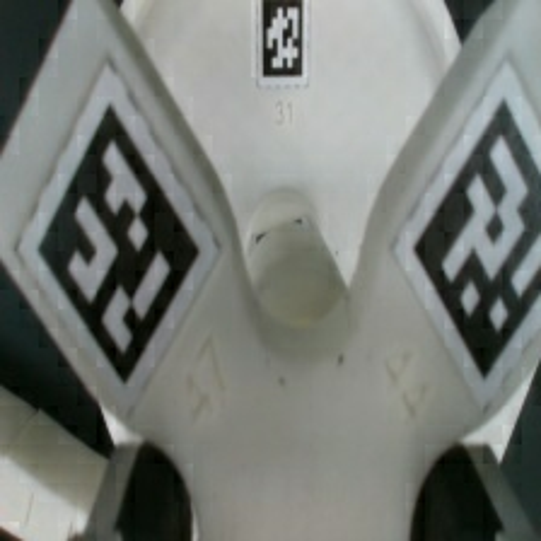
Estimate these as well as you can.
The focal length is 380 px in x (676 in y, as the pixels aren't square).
How far does the camera sit from the point at (85, 450)?
Answer:
approximately 0.206 m
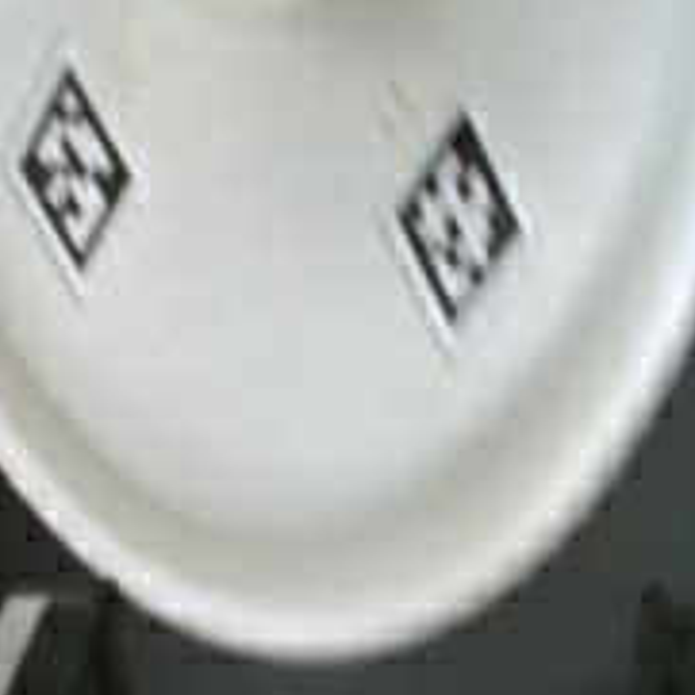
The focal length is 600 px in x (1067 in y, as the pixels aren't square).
How far does the camera sit from the point at (147, 470)?
Answer:
approximately 0.154 m
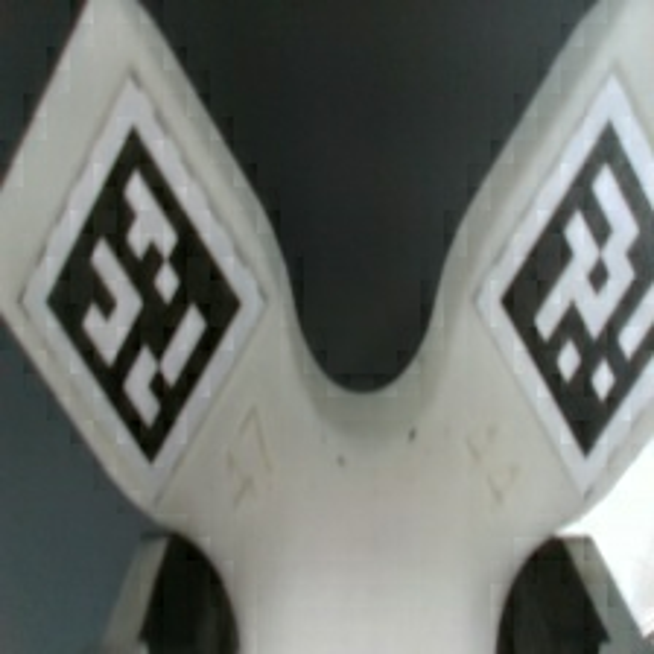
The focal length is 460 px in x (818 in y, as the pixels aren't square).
How far does the camera sit from the point at (436, 199)?
Answer:
approximately 0.162 m
